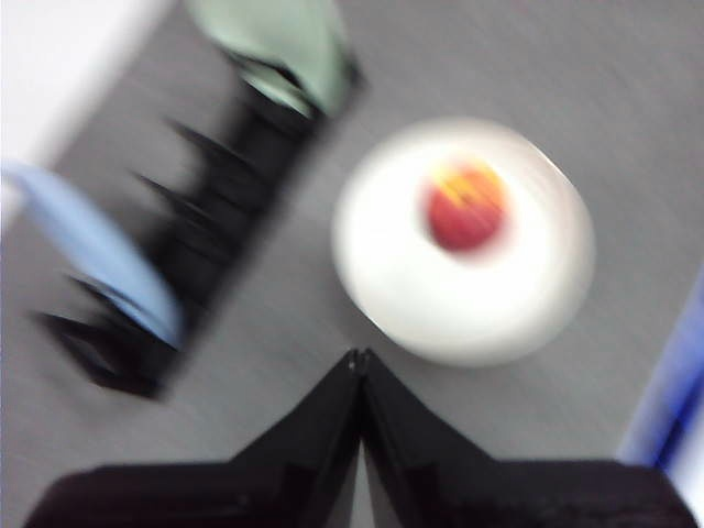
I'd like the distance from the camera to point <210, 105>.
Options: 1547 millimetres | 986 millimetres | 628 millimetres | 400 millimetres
628 millimetres
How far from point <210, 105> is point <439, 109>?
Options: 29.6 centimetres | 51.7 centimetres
29.6 centimetres
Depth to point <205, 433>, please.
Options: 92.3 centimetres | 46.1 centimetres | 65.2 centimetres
46.1 centimetres
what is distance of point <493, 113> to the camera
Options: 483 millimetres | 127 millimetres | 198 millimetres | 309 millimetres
483 millimetres
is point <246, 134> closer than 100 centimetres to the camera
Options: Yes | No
Yes
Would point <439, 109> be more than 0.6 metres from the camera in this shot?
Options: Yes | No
No
